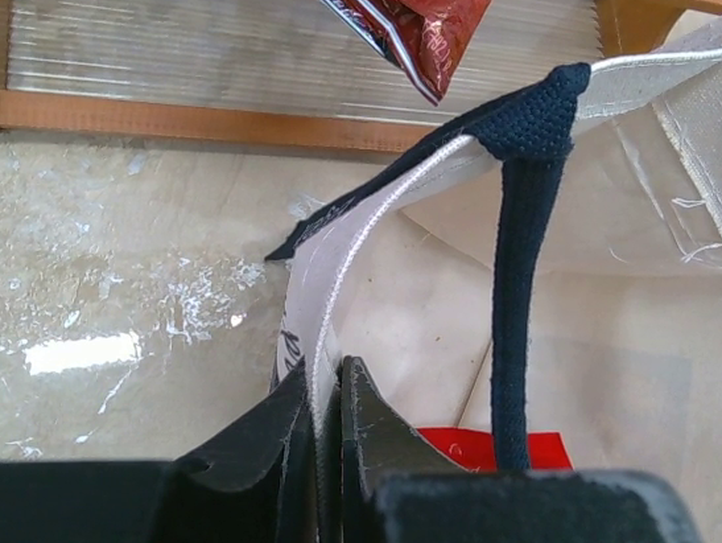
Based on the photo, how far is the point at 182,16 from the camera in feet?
1.165

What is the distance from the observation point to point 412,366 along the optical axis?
0.361 m

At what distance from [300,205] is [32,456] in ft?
0.717

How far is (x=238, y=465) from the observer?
0.077 meters

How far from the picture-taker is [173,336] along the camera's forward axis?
317mm

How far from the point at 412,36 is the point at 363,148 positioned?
0.154 m

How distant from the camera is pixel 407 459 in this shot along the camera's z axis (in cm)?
8.3

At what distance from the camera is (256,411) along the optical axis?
103 mm

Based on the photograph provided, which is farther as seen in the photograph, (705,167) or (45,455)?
(45,455)

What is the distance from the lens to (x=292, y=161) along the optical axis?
14.20 inches

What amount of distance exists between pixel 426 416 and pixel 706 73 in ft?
0.890

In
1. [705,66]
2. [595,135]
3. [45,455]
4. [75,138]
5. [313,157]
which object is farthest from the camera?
[313,157]

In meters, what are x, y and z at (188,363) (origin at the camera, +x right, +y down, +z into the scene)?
(-0.107, 0.057, 0.317)

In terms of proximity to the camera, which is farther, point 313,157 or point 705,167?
point 313,157

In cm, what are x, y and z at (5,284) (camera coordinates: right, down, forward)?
(-20.5, 0.8, 29.4)

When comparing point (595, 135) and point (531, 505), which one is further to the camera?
point (595, 135)

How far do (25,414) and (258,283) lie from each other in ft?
0.495

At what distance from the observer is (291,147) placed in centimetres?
34.9

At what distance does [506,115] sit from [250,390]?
261 millimetres

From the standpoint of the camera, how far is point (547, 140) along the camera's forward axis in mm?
113

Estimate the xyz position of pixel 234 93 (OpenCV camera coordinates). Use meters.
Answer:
(-0.088, -0.123, 0.357)

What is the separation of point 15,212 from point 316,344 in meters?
0.272

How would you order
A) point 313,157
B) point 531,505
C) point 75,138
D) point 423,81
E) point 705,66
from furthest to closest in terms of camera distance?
point 313,157 → point 75,138 → point 423,81 → point 705,66 → point 531,505
